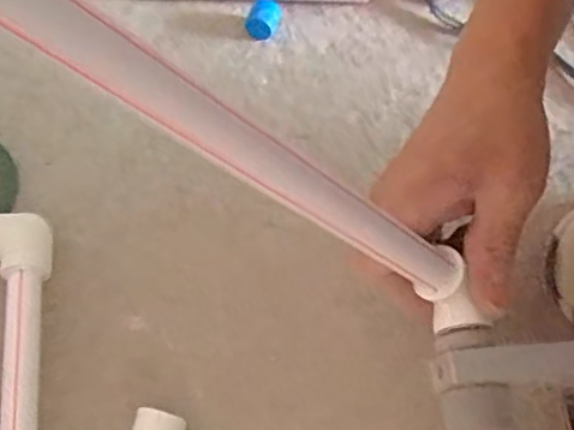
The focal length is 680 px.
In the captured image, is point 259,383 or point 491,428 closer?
point 491,428

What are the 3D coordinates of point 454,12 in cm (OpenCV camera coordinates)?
(13.2, -16.1, 56.7)

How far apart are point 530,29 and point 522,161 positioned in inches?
2.98

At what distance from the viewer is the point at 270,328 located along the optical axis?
44.3 centimetres

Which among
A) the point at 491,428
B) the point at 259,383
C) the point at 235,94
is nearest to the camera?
the point at 491,428

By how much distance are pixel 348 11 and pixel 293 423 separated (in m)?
0.32

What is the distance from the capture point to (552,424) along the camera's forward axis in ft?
1.38

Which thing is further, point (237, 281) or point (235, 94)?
point (235, 94)

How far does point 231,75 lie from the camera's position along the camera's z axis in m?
0.52

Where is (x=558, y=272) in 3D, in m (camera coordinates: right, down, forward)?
(0.169, 0.036, 0.439)

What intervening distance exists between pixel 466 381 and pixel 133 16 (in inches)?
14.36

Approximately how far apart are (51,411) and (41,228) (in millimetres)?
111

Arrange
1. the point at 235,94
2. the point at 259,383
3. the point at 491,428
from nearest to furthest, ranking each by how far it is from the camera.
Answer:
the point at 491,428, the point at 259,383, the point at 235,94

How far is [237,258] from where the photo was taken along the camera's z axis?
46.7 cm

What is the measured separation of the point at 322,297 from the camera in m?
0.45

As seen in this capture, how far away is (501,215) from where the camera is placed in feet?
1.12

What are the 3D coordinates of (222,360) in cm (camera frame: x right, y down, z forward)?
(-4.1, 9.3, 42.9)

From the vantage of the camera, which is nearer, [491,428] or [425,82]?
[491,428]

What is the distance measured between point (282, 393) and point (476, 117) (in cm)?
19.9

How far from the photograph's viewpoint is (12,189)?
45.4 centimetres

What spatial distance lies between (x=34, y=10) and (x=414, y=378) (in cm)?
33.8

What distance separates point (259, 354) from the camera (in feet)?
1.42

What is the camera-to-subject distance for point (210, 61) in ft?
1.72
